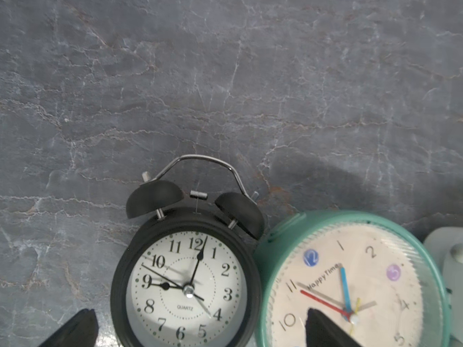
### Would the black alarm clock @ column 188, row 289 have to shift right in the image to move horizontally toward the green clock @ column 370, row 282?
yes

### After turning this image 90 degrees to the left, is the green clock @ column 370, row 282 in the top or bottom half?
top

